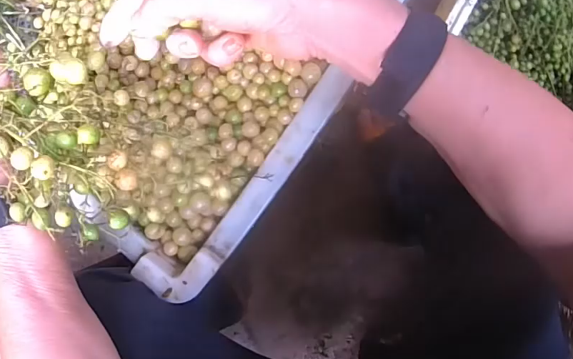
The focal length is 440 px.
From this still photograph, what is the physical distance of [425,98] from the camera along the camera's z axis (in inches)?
8.87

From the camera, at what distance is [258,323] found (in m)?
0.73

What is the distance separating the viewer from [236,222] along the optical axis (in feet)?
1.25

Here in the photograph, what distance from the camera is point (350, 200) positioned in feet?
2.33

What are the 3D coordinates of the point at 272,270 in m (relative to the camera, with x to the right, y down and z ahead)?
(-0.021, 0.152, 0.728)

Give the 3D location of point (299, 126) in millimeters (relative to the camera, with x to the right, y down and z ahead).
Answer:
(11, -44, 371)

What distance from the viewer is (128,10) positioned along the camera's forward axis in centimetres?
23.9

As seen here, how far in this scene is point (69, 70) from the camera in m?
0.39

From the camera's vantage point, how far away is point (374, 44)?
0.21 metres

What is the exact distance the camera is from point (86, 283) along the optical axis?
1.126 feet

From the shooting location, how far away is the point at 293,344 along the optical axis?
712 millimetres
